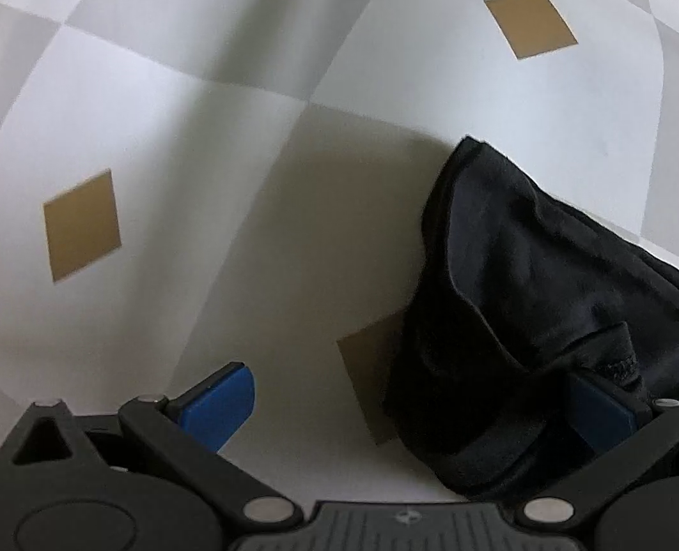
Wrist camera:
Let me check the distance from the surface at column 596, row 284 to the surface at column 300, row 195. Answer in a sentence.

Measured point to point, the surface at column 596, row 284 and the surface at column 300, row 195 are 12.6 cm apart.

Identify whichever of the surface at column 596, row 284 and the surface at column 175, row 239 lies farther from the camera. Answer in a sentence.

Of the surface at column 596, row 284 and the surface at column 175, row 239, the one farther from the camera is the surface at column 175, row 239.

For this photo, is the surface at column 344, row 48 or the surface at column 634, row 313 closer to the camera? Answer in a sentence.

In the comparison between the surface at column 344, row 48 and the surface at column 634, row 313, the closer to the camera is the surface at column 634, row 313.

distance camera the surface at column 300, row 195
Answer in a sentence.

In camera coordinates, the surface at column 300, row 195 has a depth of 19.5 cm.

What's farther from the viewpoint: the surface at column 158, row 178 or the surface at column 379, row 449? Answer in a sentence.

When the surface at column 158, row 178 and the surface at column 379, row 449 are compared by camera distance, the farther is the surface at column 158, row 178.

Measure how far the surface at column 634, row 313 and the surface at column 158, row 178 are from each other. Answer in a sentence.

The straight-line distance between the surface at column 634, row 313 and the surface at column 158, row 178 is 22.0 cm.

